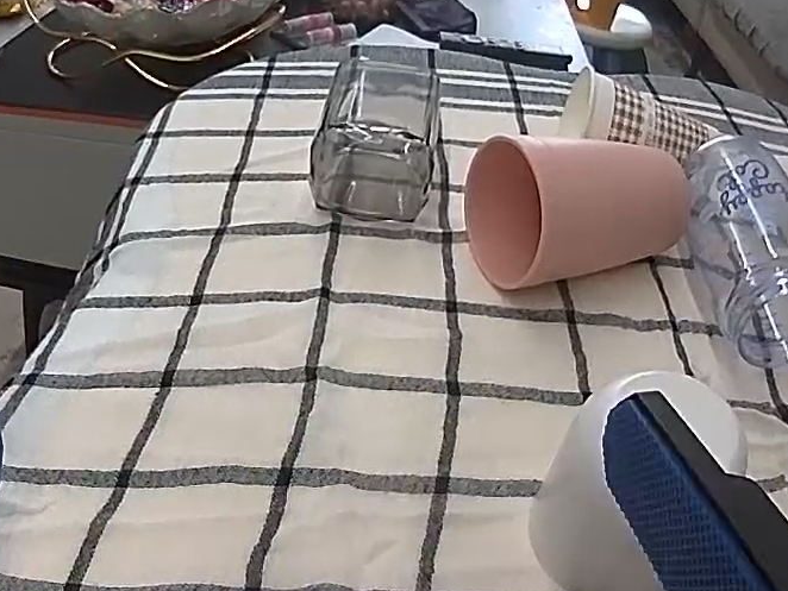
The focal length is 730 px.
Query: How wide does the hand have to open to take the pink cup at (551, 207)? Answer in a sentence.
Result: The physical width of the pink cup at (551, 207) comes out to 6.4 centimeters.
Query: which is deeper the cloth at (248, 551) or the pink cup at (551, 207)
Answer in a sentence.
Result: In this photo, of the cloth at (248, 551) and the pink cup at (551, 207), the more distant one is the pink cup.
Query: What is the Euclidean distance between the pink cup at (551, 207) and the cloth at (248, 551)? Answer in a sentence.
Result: The distance of the pink cup at (551, 207) from the cloth at (248, 551) is about 19.2 centimeters.
